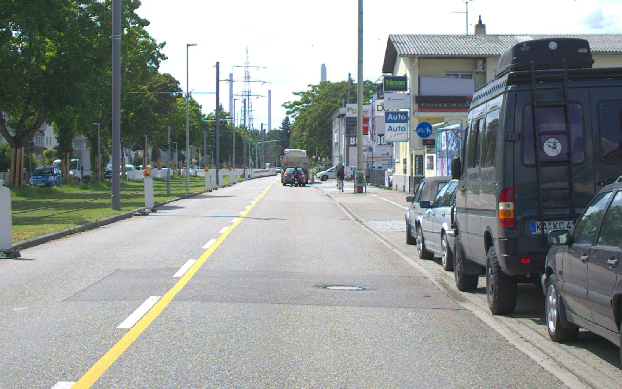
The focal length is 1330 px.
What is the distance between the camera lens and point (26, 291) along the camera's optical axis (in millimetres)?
15457

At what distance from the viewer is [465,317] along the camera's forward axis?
1374 cm

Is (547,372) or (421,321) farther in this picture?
(421,321)

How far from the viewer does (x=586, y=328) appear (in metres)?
11.2

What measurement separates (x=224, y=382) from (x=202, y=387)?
201 millimetres

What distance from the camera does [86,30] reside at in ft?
236

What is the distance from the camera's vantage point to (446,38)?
72807 millimetres

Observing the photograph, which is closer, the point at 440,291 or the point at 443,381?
the point at 443,381

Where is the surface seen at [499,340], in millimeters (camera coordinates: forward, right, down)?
(11913, 1683, 1295)

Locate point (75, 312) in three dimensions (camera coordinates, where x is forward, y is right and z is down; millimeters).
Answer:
(13249, -2353, 1168)

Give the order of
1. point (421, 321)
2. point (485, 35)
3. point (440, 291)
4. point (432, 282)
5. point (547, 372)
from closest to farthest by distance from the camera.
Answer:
point (547, 372) < point (421, 321) < point (440, 291) < point (432, 282) < point (485, 35)

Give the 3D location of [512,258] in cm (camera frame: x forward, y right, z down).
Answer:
(1342, 202, 64)

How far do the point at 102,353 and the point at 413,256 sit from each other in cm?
1357

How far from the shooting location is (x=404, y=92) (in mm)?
69026

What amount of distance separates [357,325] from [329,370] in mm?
3066

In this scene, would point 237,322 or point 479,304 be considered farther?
point 479,304

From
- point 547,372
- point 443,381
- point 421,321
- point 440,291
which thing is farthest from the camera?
point 440,291

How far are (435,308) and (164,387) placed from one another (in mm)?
6064

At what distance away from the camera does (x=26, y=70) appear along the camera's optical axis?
69125mm

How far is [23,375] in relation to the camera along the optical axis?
30.1 feet

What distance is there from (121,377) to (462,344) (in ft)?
11.8

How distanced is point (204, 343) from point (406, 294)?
5257 mm

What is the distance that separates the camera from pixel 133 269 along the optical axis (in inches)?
734
